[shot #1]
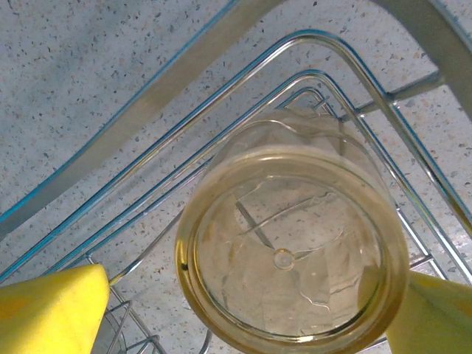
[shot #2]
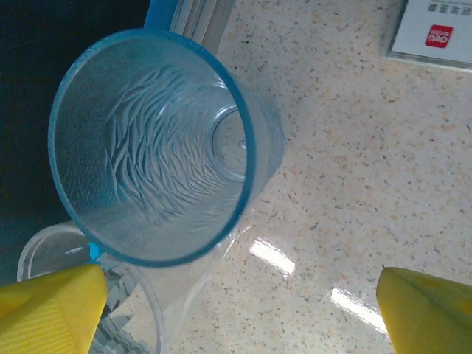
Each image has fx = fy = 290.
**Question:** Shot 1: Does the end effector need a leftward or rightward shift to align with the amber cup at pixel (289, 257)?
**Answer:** Right.

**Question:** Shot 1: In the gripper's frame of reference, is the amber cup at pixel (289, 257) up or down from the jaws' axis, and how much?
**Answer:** Go 22 millimeters up.

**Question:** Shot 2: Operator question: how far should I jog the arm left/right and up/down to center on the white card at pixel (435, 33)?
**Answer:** 115 millimeters right and 72 millimeters up, roughly.

